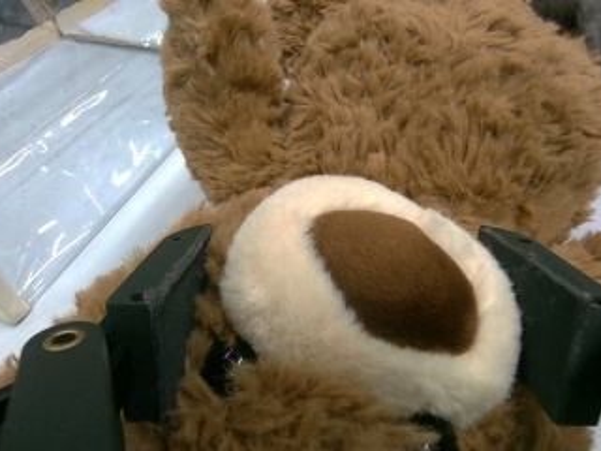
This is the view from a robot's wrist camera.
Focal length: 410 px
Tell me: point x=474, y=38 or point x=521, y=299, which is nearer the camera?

Point x=521, y=299.

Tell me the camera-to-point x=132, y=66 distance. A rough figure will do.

About 34 centimeters.

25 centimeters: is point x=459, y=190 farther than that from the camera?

Nope.

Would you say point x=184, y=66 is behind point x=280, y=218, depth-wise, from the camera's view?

Yep.

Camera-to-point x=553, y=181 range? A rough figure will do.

About 15 centimeters.

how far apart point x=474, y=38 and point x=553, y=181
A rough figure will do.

About 6 centimeters.

